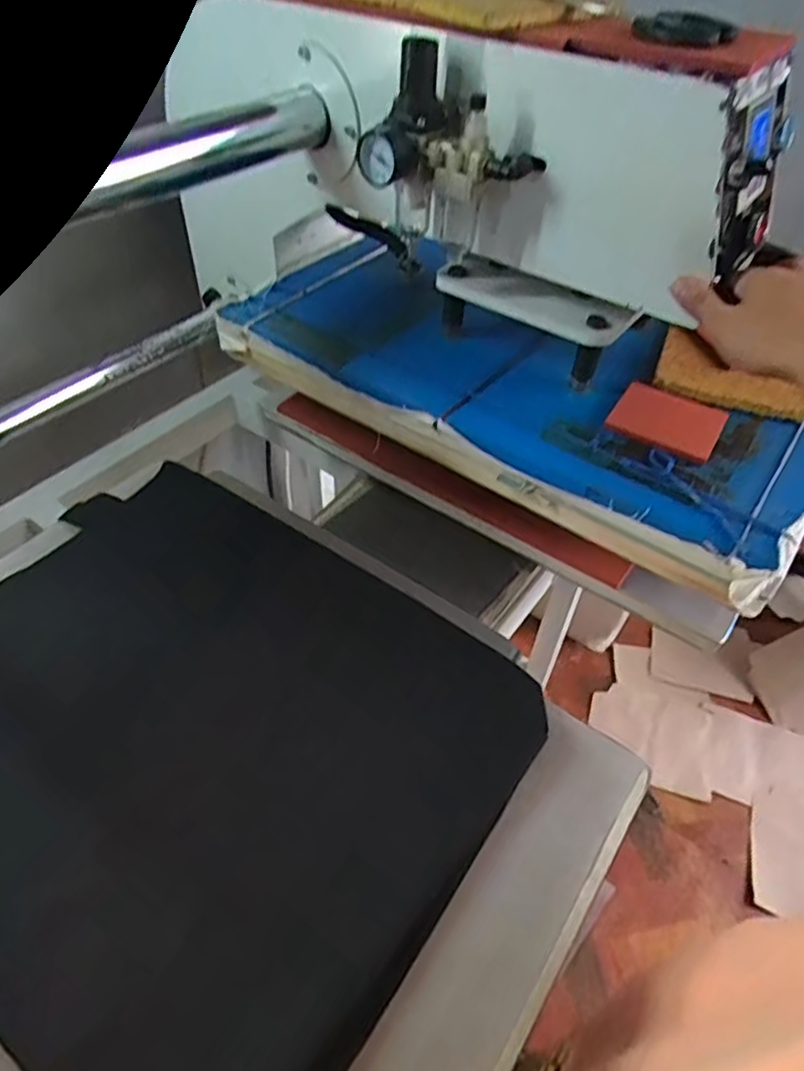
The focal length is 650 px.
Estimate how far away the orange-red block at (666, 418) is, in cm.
61.5
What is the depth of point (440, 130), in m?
0.46
